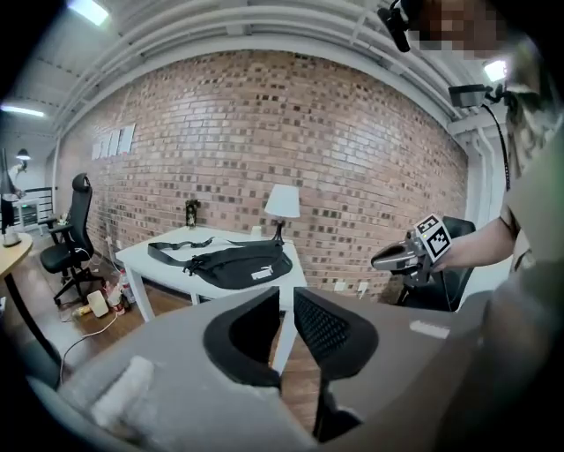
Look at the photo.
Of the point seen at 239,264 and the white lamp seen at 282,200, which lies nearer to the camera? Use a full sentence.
Comparing how far the point seen at 239,264 and the white lamp seen at 282,200 are from the camera, the nearer is the point seen at 239,264.

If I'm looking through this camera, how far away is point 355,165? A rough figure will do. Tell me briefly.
Point 355,165 appears at a camera distance of 870 mm.

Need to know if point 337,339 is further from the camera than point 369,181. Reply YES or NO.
NO

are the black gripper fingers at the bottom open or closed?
open, with a gap between them

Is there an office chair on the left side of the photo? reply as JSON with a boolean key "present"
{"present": true}

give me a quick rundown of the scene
A room with a curved-looking brick wall seen through a wide fisheye lens, with a white table in front of it holding a black strapped bag and a lamp. Black gripper fingers show at the bottom, and on the right a person's arm is next to another gripper device with a black-and-white marker on it. There's a black office chair on the left and some clutter on the wooden floor.

